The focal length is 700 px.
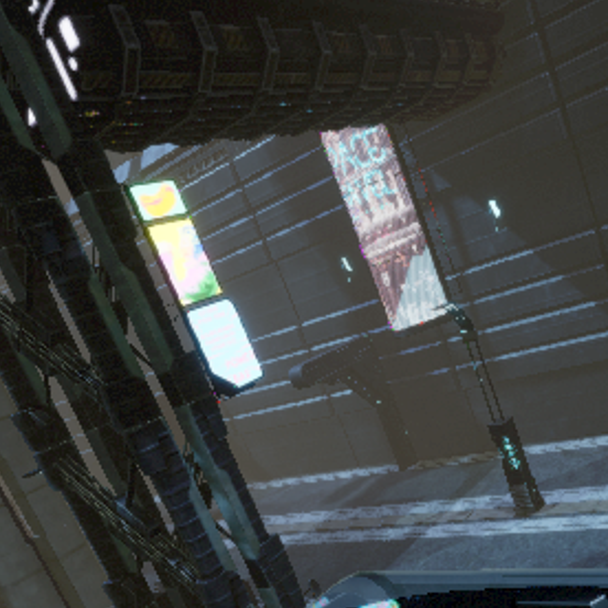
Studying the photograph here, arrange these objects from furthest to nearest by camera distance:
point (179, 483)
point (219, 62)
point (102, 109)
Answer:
point (219, 62) → point (102, 109) → point (179, 483)

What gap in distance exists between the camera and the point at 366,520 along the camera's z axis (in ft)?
67.8

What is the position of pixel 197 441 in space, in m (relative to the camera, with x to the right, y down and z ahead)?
(-1.46, 2.03, 10.48)

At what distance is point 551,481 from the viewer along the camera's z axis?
17.7 metres

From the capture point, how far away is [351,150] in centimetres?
2315

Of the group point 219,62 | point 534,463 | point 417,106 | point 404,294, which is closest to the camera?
point 219,62

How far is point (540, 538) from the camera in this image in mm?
14705

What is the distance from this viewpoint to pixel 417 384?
23.7 metres

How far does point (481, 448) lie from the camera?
2284 cm

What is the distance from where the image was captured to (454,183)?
68.6ft

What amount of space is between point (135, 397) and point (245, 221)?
58.0 ft

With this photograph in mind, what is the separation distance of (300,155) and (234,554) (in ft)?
43.1

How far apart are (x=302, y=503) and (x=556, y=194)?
13.9 meters

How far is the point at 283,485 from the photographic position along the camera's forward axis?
95.3 ft

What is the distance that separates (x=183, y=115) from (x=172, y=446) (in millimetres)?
5399

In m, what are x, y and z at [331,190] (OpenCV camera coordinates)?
(1.11, -3.47, 24.10)

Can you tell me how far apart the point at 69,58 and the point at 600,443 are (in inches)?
620

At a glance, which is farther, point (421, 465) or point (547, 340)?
point (421, 465)

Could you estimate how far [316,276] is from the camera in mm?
25856

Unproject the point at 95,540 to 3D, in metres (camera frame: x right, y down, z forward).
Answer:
(-3.23, 3.85, 11.77)

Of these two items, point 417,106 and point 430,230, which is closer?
point 417,106

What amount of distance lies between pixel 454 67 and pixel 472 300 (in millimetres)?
7018

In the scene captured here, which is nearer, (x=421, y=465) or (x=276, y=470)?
(x=421, y=465)
